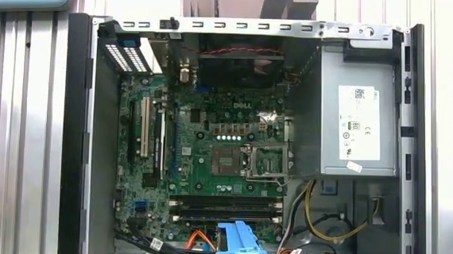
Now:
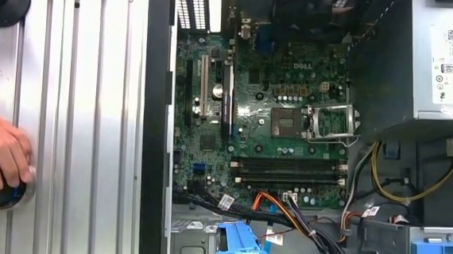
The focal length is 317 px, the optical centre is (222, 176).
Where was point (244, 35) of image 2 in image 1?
[183, 78]
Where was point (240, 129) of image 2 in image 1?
[180, 168]
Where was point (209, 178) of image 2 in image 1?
[149, 215]
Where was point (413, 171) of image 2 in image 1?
[350, 207]
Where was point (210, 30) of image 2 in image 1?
[152, 72]
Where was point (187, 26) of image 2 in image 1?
[129, 69]
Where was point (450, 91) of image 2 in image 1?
[356, 148]
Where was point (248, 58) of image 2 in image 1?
[189, 98]
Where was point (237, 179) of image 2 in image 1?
[174, 218]
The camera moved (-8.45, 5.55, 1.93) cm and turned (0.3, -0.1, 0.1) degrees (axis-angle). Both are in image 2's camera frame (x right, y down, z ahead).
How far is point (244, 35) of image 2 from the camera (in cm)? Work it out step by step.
Match in image 1: (183, 78)
Lens distortion: small
With the camera's turn undone = (183, 78) rotated by (-0.3, 0.1, -0.1) degrees = (183, 80)
Shift in x = 183 - 244 = -61 px
Pixels from centre = 183 - 222 = -39 px
Depth = (focal length * move right - pixels from centre * move ahead) / shift = (317 * (-8.45) - (-39) * 1.93) / (-61) = (-2678.65 - (-75.27)) / (-61) = -2603.38 / (-61) = 42.7 cm
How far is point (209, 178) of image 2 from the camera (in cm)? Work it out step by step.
Match in image 1: (149, 215)
Lens distortion: small
With the camera's turn undone = (149, 215) rotated by (-0.3, 0.1, -0.1) degrees = (150, 217)
Shift in x = 150 - 209 = -59 px
Pixels from centre = 150 - 222 = -72 px
Depth = (focal length * move right - pixels from centre * move ahead) / shift = (317 * (-8.45) - (-72) * 1.93) / (-59) = (-2678.65 - (-138.96)) / (-59) = -2539.69 / (-59) = 43.0 cm
